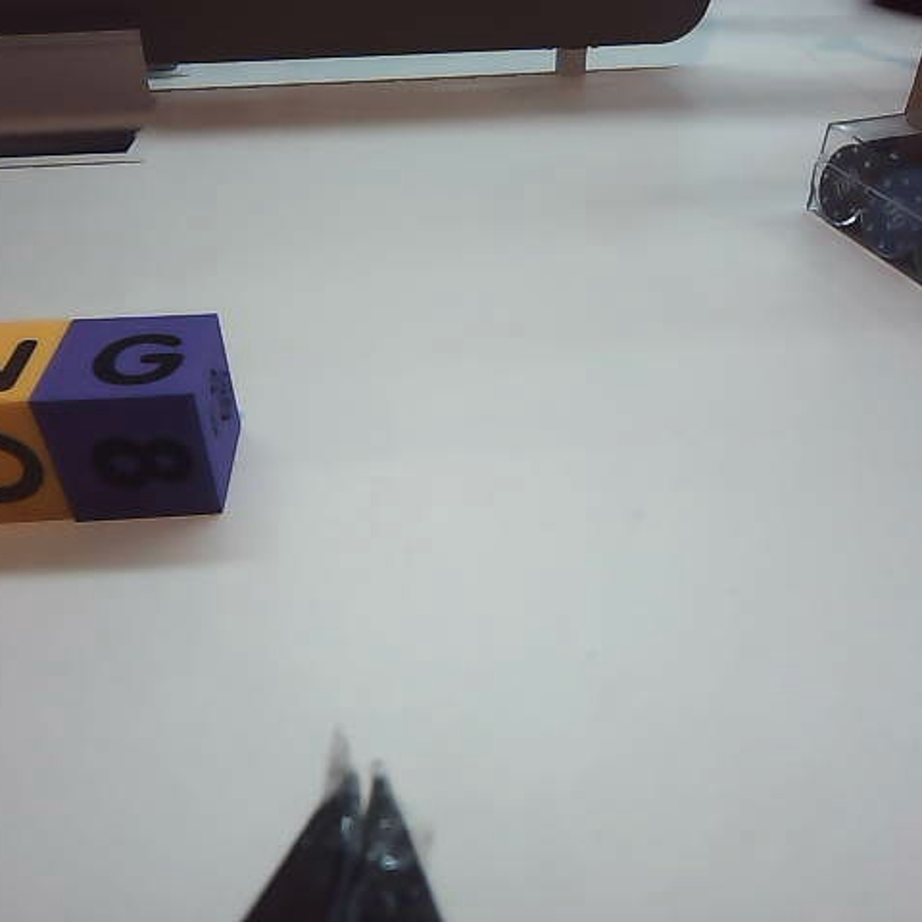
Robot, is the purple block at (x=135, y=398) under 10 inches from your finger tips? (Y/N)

Y

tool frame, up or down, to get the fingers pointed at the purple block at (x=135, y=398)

down

